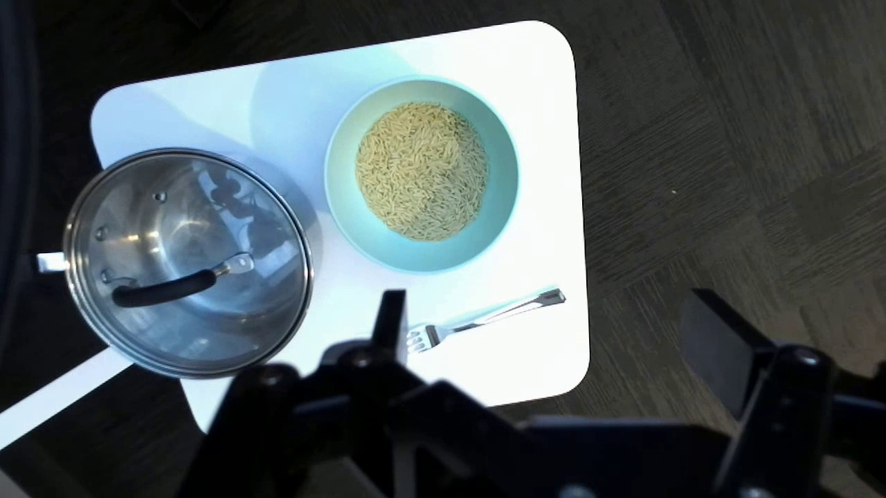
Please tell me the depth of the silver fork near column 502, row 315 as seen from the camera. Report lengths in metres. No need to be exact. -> 0.49 m
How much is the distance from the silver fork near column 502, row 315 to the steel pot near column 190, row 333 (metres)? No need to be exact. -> 0.27 m
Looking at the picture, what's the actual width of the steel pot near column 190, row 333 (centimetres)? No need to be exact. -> 17 cm
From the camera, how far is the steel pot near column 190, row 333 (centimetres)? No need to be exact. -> 39 cm
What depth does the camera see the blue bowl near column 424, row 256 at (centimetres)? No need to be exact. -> 42 cm
